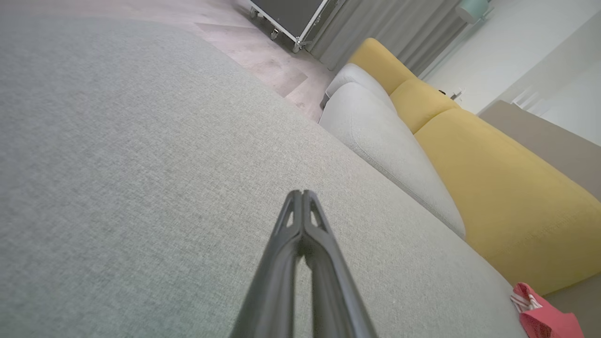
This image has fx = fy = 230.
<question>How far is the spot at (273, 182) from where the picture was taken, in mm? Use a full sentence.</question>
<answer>In this image, the depth of the spot at (273, 182) is roughly 224 millimeters.</answer>
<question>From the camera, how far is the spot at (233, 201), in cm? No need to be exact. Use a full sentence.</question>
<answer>The estimated depth of the spot at (233, 201) from the camera is 18 centimeters.</answer>
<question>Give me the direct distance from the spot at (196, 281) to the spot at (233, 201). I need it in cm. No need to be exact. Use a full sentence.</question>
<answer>In the real scene, the spot at (196, 281) and the spot at (233, 201) are separated by 7 centimeters, point to point.</answer>
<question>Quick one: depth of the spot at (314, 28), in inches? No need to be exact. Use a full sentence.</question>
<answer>The distance between the lens and the spot at (314, 28) is 99 inches.</answer>
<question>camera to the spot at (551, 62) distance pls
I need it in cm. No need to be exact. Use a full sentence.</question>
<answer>From where the picture was taken, the spot at (551, 62) is about 140 centimeters away.</answer>
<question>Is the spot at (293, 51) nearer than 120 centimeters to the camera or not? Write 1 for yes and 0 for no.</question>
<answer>0</answer>
